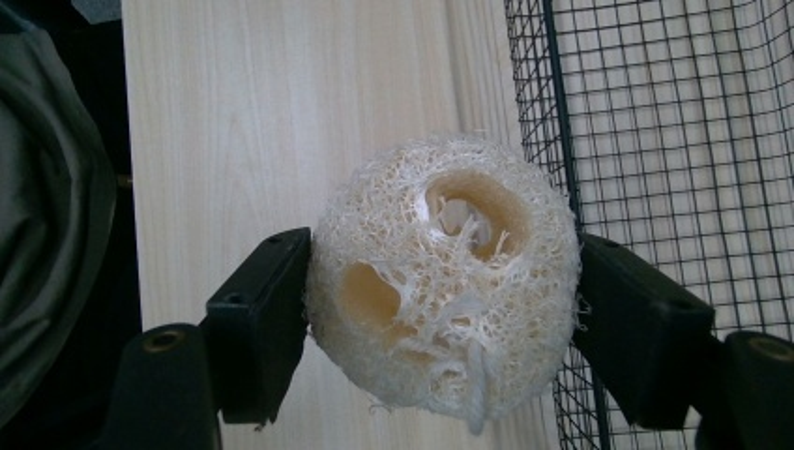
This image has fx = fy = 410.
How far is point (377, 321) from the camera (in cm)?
8.2
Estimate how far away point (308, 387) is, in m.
0.243
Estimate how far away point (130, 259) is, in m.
0.356
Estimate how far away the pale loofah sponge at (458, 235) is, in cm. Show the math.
True span ~ 5.6 cm
Opposite edges: (404, 405), (488, 143)
Apparent span = sqrt((488 - 404)**2 + (405 - 143)**2) = 275 px
Distance from the camera = focal length * true span / apparent span = 410 * 5.6 / 275 = 8.3 cm
